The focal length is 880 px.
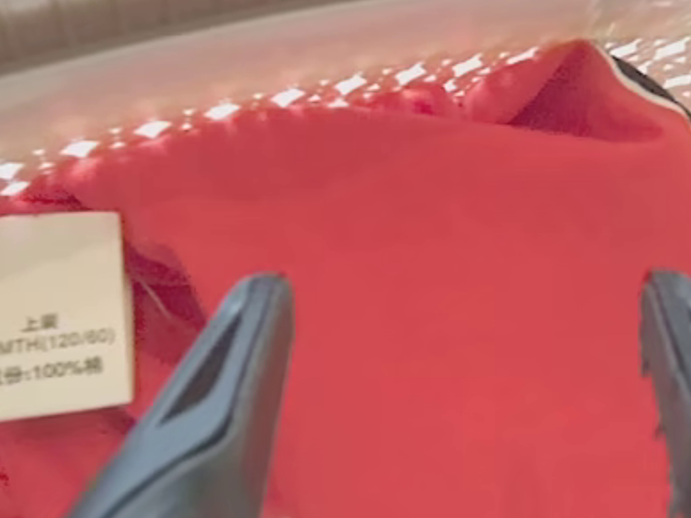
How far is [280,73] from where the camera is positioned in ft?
0.48

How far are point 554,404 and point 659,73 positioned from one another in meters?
0.08

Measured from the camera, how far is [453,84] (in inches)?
6.77

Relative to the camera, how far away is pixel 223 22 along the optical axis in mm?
121

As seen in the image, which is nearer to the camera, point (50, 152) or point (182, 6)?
point (182, 6)

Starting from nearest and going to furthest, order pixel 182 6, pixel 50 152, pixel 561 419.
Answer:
pixel 182 6, pixel 50 152, pixel 561 419

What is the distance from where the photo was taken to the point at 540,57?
0.17 metres

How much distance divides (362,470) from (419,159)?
59mm

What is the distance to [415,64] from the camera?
159 millimetres

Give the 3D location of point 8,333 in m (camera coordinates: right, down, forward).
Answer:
(-0.055, 0.012, 0.156)

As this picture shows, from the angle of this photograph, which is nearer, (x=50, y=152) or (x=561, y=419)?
(x=50, y=152)

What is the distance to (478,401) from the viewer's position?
0.17 metres

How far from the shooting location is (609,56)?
17.0cm

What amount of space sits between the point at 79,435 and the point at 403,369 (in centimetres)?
5.8

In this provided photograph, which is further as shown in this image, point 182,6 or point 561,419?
point 561,419

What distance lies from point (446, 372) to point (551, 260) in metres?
0.03

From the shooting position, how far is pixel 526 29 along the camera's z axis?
0.504 feet

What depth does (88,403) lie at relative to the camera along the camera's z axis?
155 mm

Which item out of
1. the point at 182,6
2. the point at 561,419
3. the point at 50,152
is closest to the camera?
the point at 182,6

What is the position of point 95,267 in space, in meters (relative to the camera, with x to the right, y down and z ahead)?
(-0.042, 0.001, 0.160)

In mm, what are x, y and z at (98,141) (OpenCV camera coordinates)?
(-40, -19, 150)

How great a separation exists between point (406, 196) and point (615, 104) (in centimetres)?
4.6

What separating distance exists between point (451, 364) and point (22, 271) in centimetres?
7.7
